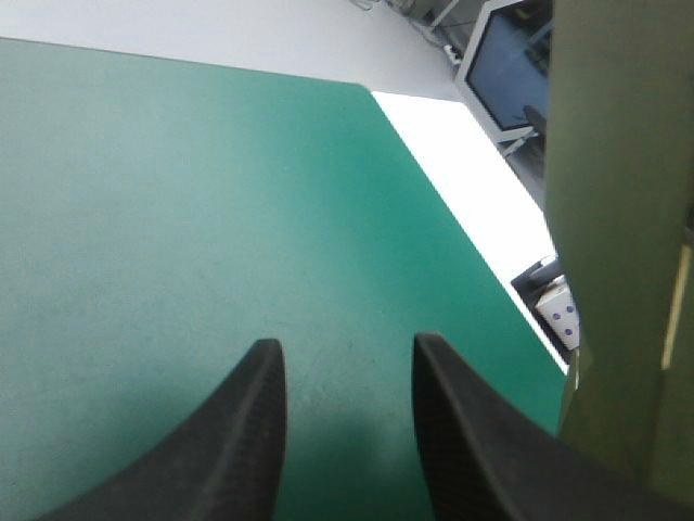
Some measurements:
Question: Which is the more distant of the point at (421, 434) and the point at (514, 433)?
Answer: The point at (421, 434)

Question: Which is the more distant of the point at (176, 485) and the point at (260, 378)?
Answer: The point at (260, 378)

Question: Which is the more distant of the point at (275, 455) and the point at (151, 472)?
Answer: The point at (275, 455)

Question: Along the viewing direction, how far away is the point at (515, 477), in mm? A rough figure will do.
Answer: 66 millimeters

